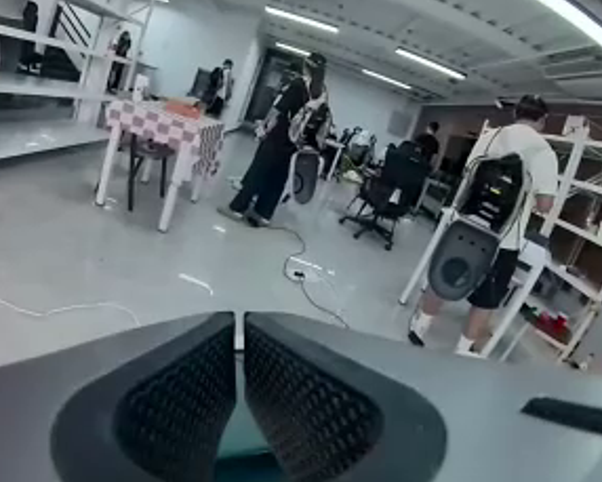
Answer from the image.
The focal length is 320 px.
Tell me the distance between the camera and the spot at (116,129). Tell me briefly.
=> Measured from the camera, the spot at (116,129) is 1.7m away.
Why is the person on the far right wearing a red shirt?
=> The shirt that person is wearing is actually white, not red.
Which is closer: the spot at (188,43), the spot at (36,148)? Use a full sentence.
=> Between the spot at (188,43) and the spot at (36,148), the one more in the foreground is the spot at (36,148).
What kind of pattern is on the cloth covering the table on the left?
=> It has a chequered pattern of pale and darker pinkish squares.
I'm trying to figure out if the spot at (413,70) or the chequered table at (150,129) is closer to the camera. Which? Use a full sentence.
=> Between the spot at (413,70) and the chequered table at (150,129), the one more in the foreground is the chequered table at (150,129).
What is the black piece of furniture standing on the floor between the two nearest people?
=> It's an office chair with a wheeled base.
